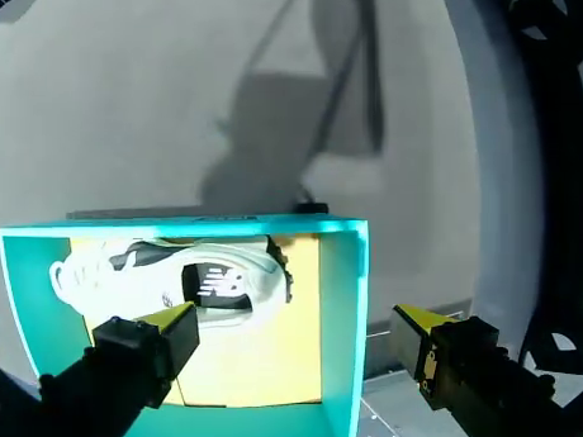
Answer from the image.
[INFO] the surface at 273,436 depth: 10.7 inches
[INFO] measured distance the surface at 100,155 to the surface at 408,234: 17.3 inches
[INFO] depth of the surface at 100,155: 11.4 inches
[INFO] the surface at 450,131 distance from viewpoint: 13.7 inches
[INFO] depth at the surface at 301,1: 12.0 inches
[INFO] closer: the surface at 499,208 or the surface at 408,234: the surface at 408,234
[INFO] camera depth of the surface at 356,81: 12.8 inches
